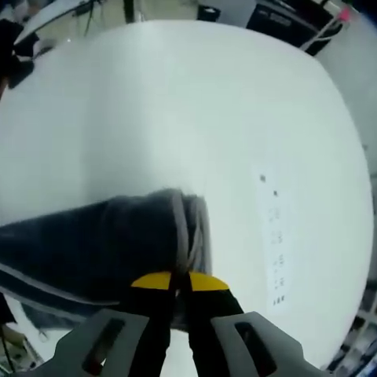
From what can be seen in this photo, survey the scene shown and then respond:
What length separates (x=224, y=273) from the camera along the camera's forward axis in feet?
0.710

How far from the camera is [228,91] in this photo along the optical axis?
0.851 ft

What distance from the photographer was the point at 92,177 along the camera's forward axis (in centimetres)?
20.1

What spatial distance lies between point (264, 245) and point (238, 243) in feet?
0.162

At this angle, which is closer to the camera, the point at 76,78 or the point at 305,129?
the point at 76,78

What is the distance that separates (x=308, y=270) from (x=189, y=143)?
34.1 cm

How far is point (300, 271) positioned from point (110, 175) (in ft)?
1.227

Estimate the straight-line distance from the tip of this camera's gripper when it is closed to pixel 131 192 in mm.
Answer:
125

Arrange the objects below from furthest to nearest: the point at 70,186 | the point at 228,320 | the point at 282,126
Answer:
the point at 282,126
the point at 70,186
the point at 228,320

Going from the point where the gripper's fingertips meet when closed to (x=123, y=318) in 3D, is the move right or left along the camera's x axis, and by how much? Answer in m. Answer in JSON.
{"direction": "left", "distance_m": 0.028}

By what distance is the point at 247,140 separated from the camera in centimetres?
25.0

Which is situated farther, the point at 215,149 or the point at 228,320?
the point at 215,149

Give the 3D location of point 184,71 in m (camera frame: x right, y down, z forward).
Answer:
(-0.002, -0.216, 0.251)

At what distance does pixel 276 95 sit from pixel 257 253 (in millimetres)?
319

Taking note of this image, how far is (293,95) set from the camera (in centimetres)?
29.9

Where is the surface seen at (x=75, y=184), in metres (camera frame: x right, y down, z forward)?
(-0.157, -0.008, 0.195)

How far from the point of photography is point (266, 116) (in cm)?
26.7

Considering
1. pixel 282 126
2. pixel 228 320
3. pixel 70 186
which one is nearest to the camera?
pixel 228 320

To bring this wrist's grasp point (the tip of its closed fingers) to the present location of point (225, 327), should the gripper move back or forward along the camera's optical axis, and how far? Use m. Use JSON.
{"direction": "back", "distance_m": 0.076}

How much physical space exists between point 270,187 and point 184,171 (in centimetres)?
14.1

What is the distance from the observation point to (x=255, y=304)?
219 mm

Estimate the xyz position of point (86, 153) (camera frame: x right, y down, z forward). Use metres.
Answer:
(-0.144, -0.052, 0.203)

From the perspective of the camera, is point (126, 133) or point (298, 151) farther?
point (298, 151)

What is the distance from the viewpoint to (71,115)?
0.673 feet

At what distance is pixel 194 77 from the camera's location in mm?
252

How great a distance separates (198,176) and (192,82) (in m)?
0.169

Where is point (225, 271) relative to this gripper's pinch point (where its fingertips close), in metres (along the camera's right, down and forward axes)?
(0.055, 0.058, 0.092)
